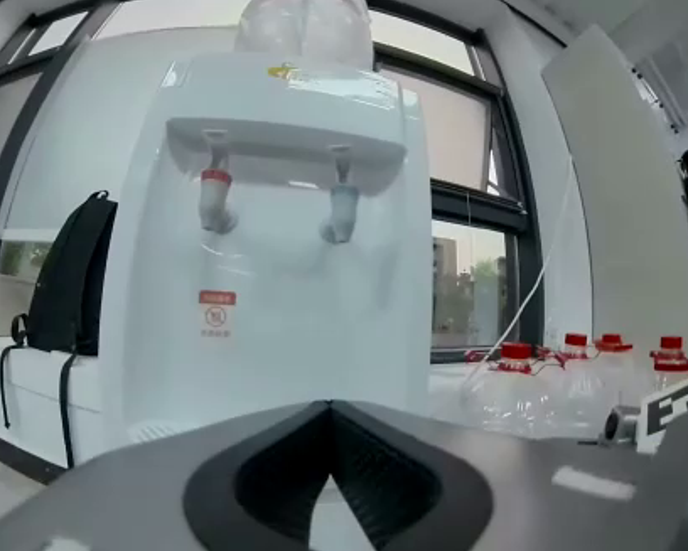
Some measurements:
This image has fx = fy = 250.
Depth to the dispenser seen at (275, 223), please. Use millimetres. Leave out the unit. 239
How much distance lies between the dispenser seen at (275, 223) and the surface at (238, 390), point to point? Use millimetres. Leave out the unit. 161
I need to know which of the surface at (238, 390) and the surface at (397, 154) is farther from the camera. surface at (397, 154)
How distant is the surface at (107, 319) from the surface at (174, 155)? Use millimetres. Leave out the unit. 165
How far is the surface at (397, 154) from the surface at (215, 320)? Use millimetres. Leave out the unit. 242
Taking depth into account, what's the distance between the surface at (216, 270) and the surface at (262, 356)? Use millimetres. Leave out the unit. 90
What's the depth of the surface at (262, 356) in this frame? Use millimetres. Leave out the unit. 217
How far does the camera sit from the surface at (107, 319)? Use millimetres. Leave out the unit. 164
